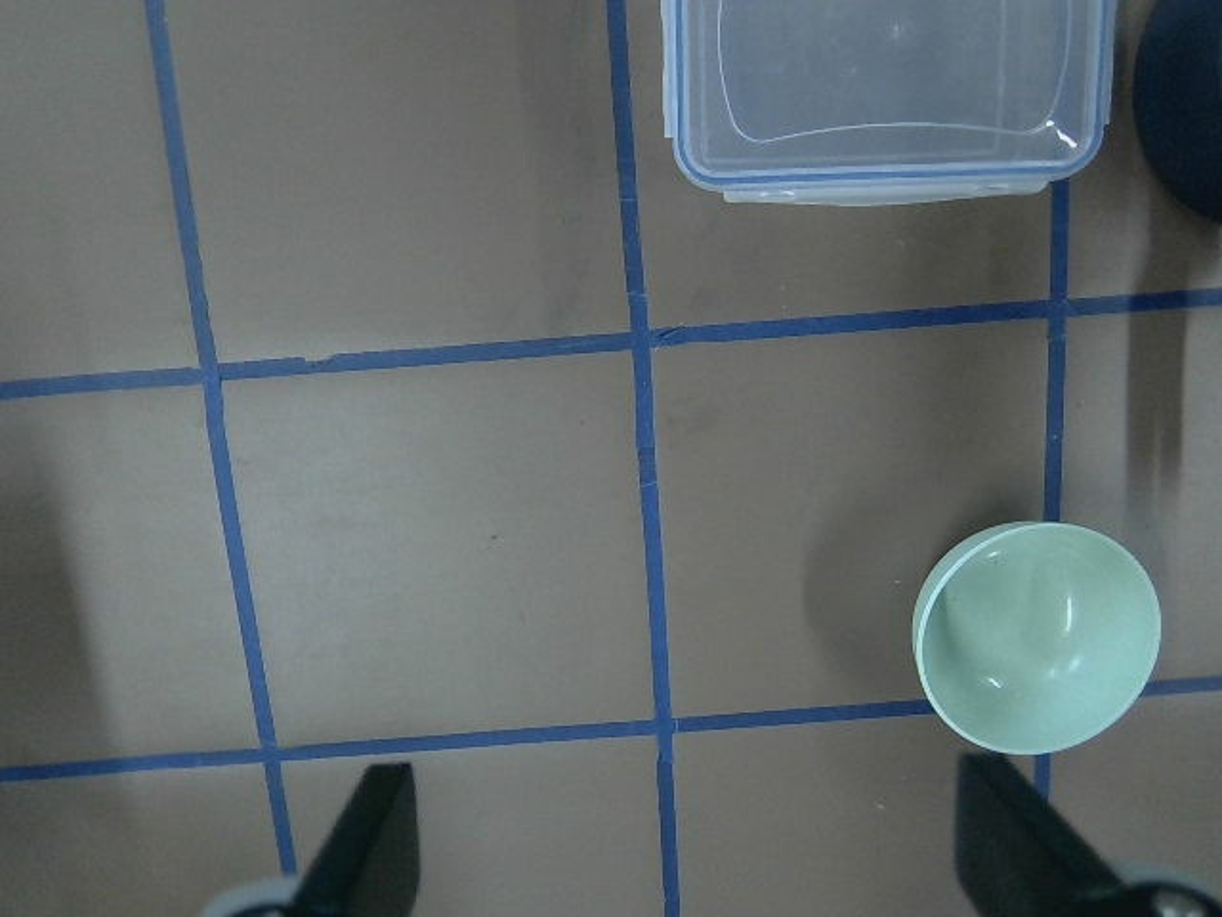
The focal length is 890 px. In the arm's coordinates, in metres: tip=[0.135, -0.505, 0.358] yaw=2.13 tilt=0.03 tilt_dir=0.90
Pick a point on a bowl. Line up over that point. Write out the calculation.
Bowl: at (1037, 621)
Where the gripper would land: (631, 472)
Gap right in the picture ≈ 0.242 m
Gap up in the picture ≈ -0.098 m
Picture right, in the arm's axes = (cos(yaw), sin(yaw)) = (cos(2.13), sin(2.13)) = (-0.531, 0.848)
Picture up, in the arm's axes = (-sin(yaw), cos(yaw)) = (-0.848, -0.531)
Move = gap right · picture right + gap up · picture up = 0.242 · (-0.531, 0.848) + (-0.098) · (-0.848, -0.531) = (-0.045, 0.257) m
Goal = tip + move = (0.135, -0.505) + (-0.045, 0.257) = (0.090, -0.248) m
Length of the move = √((-0.045)² + 0.257²) = 0.261 m
Lined up already (within 0.02 m)? 0.261 ≥ 0.02, so no
